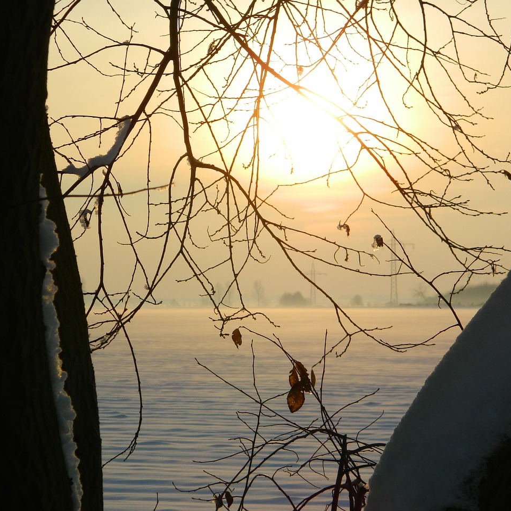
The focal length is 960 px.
* **point x=442, y=416 to the curled dry leaf at pixel x=298, y=386 straight line (metres):** 0.55
* **point x=460, y=400 to point x=479, y=363 straight line (metres):** 0.04
* **point x=460, y=400 z distance from camera (metres):** 0.90
* **distance from camera to the curled dry leaf at pixel x=298, y=386 (metres):** 1.44
* **point x=479, y=363 distance to camera (metres):** 0.90
